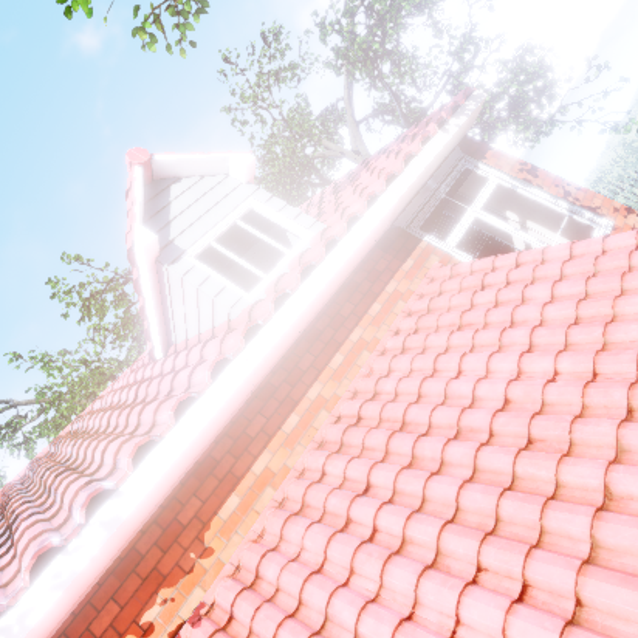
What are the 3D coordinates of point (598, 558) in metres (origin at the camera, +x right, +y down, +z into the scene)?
(1.48, 1.27, 3.02)

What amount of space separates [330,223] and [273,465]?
3323 millimetres

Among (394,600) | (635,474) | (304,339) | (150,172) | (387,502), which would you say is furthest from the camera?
(150,172)

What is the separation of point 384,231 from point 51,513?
5.08 metres

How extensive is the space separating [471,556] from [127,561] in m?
2.79

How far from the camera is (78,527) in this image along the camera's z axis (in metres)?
3.75

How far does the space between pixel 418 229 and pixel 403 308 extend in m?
1.49

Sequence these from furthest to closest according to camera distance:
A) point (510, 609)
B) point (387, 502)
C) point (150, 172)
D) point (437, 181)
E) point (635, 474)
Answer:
1. point (437, 181)
2. point (150, 172)
3. point (387, 502)
4. point (635, 474)
5. point (510, 609)

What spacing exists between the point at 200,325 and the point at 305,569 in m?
3.51

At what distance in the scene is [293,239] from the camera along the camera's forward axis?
7216 millimetres

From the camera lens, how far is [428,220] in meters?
7.34

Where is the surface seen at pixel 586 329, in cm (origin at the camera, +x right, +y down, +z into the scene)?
(212, 5, 430)

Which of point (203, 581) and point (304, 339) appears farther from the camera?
point (304, 339)

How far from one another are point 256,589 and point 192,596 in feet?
1.92

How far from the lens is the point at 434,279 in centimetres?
652

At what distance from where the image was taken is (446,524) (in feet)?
11.8

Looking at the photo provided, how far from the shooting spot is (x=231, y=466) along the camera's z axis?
15.9ft

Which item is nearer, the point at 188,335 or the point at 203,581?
the point at 203,581

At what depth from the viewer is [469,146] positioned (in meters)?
8.32

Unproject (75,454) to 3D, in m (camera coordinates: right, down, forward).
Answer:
(-3.12, 1.70, 6.18)

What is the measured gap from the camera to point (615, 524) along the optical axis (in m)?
3.04

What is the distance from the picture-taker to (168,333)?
7432mm

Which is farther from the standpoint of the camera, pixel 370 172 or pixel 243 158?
pixel 370 172
